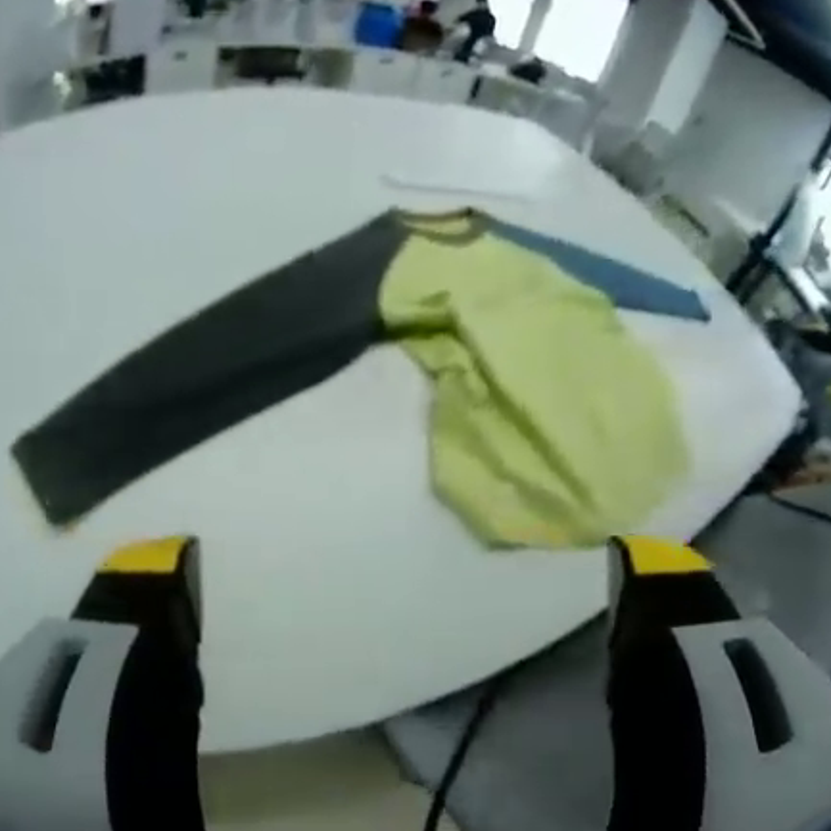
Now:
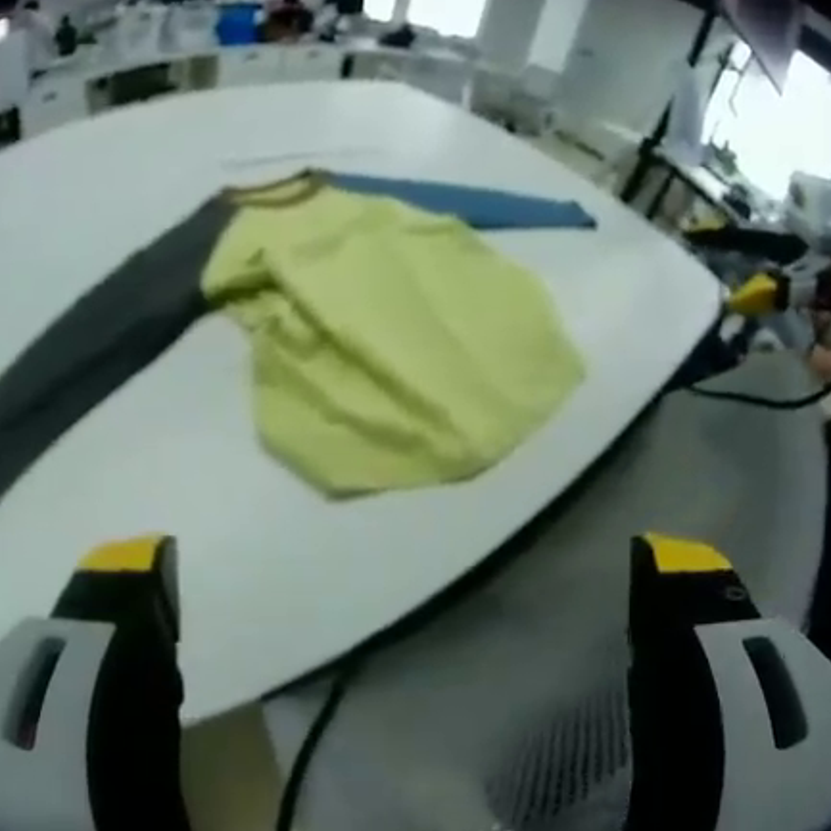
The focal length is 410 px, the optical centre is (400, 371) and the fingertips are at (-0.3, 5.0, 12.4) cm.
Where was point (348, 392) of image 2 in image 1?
[514, 454]
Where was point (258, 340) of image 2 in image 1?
[440, 387]
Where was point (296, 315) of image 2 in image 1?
[475, 368]
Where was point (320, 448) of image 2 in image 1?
[489, 502]
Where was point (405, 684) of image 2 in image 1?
[545, 709]
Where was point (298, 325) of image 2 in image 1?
[476, 378]
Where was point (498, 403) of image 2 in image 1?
[624, 483]
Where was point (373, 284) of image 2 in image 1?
[536, 349]
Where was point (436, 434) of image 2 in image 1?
[578, 504]
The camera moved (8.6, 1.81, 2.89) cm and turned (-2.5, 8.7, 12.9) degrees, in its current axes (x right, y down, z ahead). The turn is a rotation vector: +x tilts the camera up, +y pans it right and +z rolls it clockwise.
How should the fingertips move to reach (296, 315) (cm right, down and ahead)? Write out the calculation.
Same point in image 1: (475, 368)
Lens distortion: small
With the camera's turn undone = (475, 368) rotated by (2.5, -8.7, -12.9) degrees = (408, 341)
Disparity in x = 408 - 296 = 112 px
Pixels from centre = 408 - 400 = 8 px
Depth = (focal length × move right - pixels from centre × move ahead) / disparity = (410 × 8.6 - 8 × 2.89) / 112 = (3526 - 23.12) / 112 = 3502.88 / 112 = 31.3 cm
Right of the camera ≈ -8.2 cm
Down from the camera ≈ -4.4 cm
Offset = (right, down, depth) - fingertips = (-8.2, -4.4, 31.3) - (-0.3, 5.0, 12.4) = (-7.9, -9.4, 18.9) cm
Would the fingertips close on that exact spot? no
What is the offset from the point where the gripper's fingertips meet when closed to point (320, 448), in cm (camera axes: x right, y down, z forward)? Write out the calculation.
Same point in image 1: (489, 502)
Lens distortion: small
With the camera's turn undone = (489, 502) rotated by (2.5, -8.7, -12.9) degrees = (449, 464)
Disparity in x = 449 - 320 = 129 px
Pixels from centre = 449 - 400 = 49 px
Depth = (focal length × move right - pixels from centre × move ahead) / disparity = (410 × 8.6 - 49 × 2.89) / 129 = (3526 - 141.61) / 129 = 3384.39 / 129 = 26.2 cm
Right of the camera ≈ -5.3 cm
Down from the camera ≈ 5.1 cm
Offset = (right, down, depth) - fingertips = (-5.3, 5.1, 26.2) - (-0.3, 5.0, 12.4) = (-5.0, 0.1, 13.8) cm
Would the fingertips close on that exact spot? no
